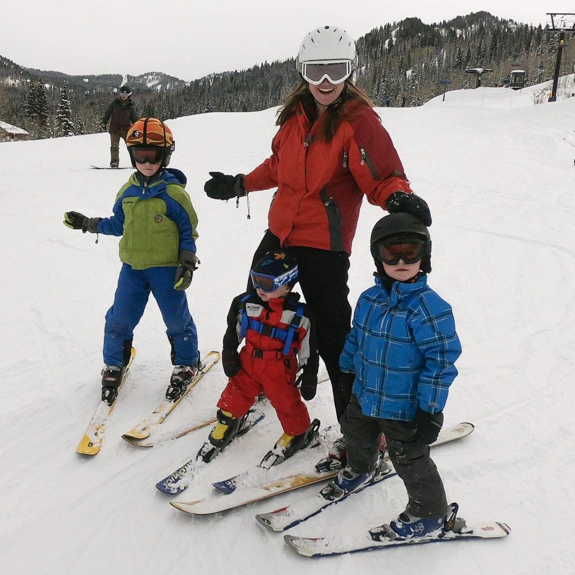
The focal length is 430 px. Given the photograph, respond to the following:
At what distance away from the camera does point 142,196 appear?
106 inches

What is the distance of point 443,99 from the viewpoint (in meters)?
33.9

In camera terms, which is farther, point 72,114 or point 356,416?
point 72,114

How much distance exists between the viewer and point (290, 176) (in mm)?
2146

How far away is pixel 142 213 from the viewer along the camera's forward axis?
8.85 ft

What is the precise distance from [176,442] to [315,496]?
90 centimetres

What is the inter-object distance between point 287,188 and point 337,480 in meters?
1.53

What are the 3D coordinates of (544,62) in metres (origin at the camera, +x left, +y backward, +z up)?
(-29.35, -48.78, 25.69)

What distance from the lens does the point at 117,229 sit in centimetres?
288

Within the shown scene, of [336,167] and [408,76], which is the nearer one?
[336,167]

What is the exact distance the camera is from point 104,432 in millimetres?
2604

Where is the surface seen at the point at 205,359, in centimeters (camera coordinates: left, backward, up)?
(66, -343, -57)

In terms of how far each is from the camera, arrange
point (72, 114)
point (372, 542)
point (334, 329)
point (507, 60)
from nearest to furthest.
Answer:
point (372, 542) < point (334, 329) < point (72, 114) < point (507, 60)

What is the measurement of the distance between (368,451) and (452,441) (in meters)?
0.78

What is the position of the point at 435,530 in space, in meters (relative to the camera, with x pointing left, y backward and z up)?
(-0.67, -1.94, -1.10)

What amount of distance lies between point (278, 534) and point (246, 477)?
0.36 meters

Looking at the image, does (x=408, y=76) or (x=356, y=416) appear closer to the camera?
(x=356, y=416)

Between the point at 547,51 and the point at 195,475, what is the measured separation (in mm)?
64908

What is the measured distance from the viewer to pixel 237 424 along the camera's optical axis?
8.22ft

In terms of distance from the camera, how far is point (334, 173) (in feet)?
6.81

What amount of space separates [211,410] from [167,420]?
0.97ft

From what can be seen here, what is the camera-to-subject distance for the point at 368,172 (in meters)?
2.00

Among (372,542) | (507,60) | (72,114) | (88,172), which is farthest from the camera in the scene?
(507,60)
